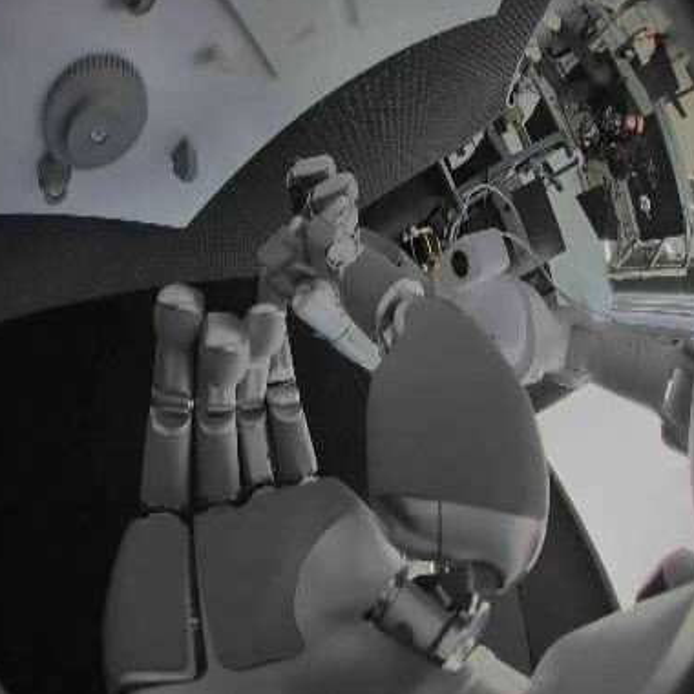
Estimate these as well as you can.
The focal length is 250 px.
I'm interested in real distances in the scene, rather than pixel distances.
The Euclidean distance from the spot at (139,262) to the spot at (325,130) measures 9.9 in.
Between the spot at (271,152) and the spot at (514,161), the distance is 45.1 in.
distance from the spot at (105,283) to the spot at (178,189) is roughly 5.9 in
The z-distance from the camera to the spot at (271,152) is 8.4 in.
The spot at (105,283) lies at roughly 7.7 in from the camera.
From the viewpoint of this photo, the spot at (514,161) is 33.1 in away.
